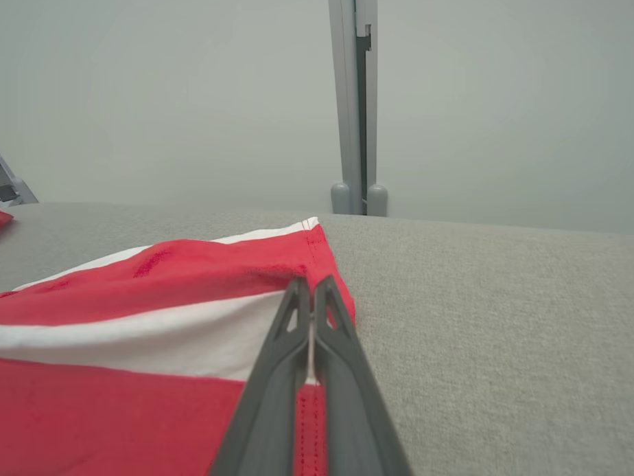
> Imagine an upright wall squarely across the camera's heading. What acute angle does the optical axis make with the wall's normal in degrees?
33°
